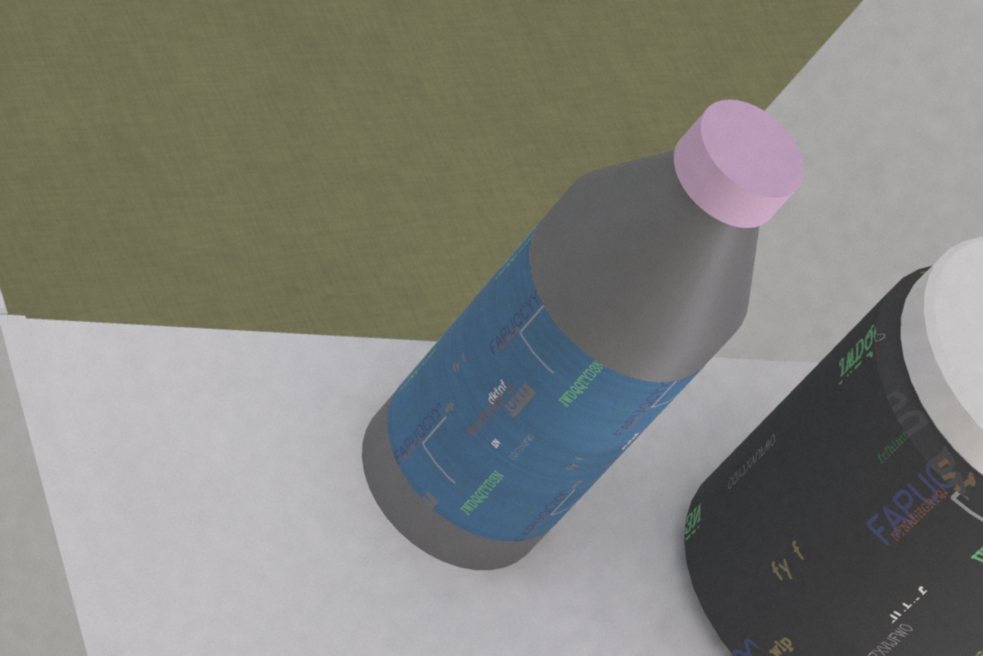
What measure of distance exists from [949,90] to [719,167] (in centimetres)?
45.0

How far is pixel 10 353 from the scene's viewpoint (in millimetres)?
1076

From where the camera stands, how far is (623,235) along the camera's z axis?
103.3 centimetres

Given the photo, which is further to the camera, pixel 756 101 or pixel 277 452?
pixel 756 101

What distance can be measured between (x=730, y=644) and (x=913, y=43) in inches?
15.31

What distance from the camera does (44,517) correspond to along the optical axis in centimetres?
105.4

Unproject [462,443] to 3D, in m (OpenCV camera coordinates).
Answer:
(-0.008, 0.030, 1.082)

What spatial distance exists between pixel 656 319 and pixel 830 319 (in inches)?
18.56

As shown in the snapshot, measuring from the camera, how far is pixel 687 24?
2348 mm

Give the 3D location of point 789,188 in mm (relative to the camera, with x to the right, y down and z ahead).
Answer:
(74, -35, 1023)

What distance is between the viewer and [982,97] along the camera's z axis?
1.435 meters

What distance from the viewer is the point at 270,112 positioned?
213.6cm

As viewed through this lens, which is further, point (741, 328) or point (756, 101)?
point (756, 101)

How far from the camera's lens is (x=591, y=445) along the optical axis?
1.072 meters

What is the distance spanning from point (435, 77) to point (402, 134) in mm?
54

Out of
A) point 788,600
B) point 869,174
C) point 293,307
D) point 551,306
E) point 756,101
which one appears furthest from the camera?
point 756,101

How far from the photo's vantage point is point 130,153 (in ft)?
6.786
